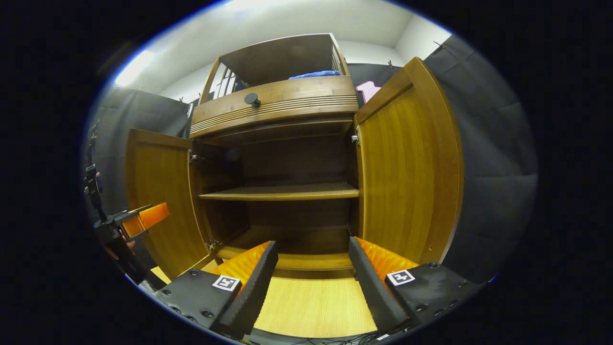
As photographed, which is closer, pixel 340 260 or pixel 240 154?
pixel 340 260

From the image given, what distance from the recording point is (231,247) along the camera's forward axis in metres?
0.523

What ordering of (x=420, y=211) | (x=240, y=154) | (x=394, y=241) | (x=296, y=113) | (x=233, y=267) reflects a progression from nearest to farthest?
(x=233, y=267) < (x=420, y=211) < (x=394, y=241) < (x=296, y=113) < (x=240, y=154)

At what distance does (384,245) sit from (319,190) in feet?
0.941

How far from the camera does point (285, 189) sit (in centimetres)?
52.7

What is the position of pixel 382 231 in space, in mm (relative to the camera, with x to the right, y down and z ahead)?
(139, 115, 241)

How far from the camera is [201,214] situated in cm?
42.3

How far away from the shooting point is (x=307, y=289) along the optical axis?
38.1 cm

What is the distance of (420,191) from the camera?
13.6 cm

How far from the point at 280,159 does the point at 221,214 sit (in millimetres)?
420

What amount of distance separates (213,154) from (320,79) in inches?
19.90

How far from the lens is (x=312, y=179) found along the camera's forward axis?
0.767 m

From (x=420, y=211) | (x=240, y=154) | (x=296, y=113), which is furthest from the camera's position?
(x=240, y=154)

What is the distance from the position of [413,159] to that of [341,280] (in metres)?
0.520

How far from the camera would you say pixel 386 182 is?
23.3cm

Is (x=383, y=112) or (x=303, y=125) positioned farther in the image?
(x=303, y=125)

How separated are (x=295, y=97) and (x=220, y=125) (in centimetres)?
24.6

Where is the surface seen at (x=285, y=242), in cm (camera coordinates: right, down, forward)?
(-10.0, 34.3, 63.8)

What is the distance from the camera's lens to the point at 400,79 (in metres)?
0.125

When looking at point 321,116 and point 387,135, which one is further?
point 321,116

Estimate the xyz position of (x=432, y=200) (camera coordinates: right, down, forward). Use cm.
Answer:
(12.4, 2.7, 11.2)

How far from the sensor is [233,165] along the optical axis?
692 millimetres

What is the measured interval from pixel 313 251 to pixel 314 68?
108.3 centimetres
